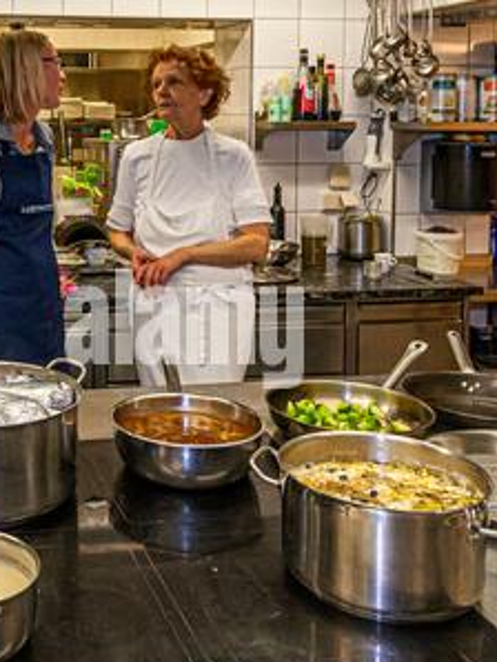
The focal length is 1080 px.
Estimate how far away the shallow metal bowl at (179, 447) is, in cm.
158.7
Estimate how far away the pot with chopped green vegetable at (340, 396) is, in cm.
187.0
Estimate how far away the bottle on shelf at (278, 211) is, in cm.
446.5
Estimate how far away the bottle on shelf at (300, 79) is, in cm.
426.6
